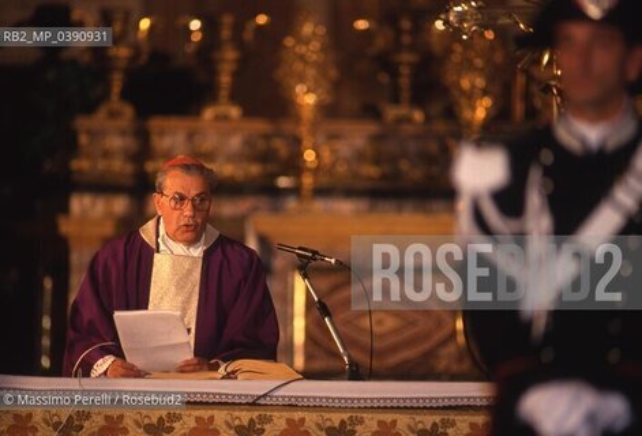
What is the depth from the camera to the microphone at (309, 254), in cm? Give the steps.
Opposite edges: (276, 245), (342, 263)
Actual span parallel to the image plane ≈ 26.5 cm
Span in pixels = √((342 − 276)² + (263 − 245)²) = 68 px
Focal length ≈ 3930 px
Depth = focal length × actual span / span in pixels = 3930 × 26.5 / 68 = 1531.5 cm
